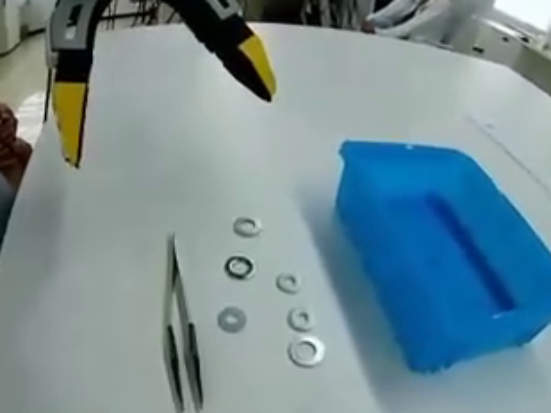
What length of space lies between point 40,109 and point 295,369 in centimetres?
248.4

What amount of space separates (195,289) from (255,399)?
7.7 centimetres

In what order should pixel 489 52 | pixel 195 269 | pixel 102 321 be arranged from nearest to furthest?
pixel 102 321 → pixel 195 269 → pixel 489 52

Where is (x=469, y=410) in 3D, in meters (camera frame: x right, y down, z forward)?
(0.108, 0.112, 0.168)

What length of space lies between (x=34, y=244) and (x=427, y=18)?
232.1cm

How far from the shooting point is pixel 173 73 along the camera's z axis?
484mm

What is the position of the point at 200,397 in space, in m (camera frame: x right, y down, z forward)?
(-0.039, 0.092, 0.165)

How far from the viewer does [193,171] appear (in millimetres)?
310

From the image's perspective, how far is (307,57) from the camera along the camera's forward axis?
23.81 inches

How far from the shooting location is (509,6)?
3817 millimetres

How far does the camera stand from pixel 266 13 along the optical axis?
87.72 inches

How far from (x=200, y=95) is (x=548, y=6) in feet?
19.32

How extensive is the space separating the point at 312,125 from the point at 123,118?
0.20 m

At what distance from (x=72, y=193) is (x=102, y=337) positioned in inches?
5.57

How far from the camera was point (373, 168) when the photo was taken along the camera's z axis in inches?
11.11

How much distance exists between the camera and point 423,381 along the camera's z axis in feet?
0.60

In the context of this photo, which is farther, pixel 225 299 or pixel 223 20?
pixel 223 20

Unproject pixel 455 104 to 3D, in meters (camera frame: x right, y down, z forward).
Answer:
(0.286, -0.179, 0.553)

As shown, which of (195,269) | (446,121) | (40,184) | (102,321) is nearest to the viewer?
(102,321)

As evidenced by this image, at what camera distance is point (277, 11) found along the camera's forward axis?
2.23 meters

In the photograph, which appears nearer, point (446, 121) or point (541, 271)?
point (541, 271)

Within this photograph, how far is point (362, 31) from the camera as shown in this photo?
2.20 metres

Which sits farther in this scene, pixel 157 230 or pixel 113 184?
pixel 113 184
